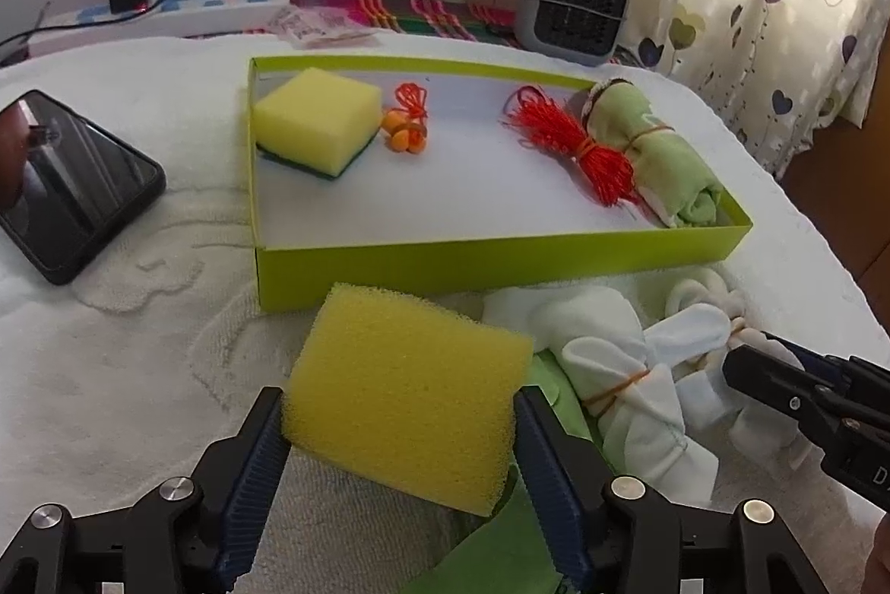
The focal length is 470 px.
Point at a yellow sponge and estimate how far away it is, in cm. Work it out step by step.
Position in the image: (401, 391)
Endpoints: (379, 481), (440, 307)
Apparent span = √((440 − 379)² + (481 − 307)²) = 184 px
Physical span ≈ 4.8 cm
Distance from the camera = focal length × physical span / apparent span = 470 × 4.8 / 184 = 12.3 cm
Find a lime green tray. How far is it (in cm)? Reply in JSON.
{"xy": [321, 213], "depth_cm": 20.8}
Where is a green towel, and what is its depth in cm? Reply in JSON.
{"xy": [676, 182], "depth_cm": 23.0}
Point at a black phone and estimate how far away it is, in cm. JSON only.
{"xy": [59, 182], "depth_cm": 18.4}
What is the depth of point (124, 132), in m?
0.23
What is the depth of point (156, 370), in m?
0.15
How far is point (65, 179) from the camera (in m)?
0.18
